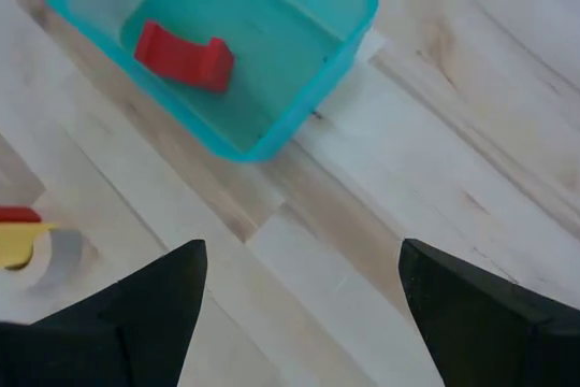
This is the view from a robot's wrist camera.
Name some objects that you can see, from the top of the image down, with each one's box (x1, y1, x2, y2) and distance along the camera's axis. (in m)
teal plastic bin: [48, 0, 378, 162]; 0.255 m
red toy block: [134, 22, 234, 92]; 0.231 m

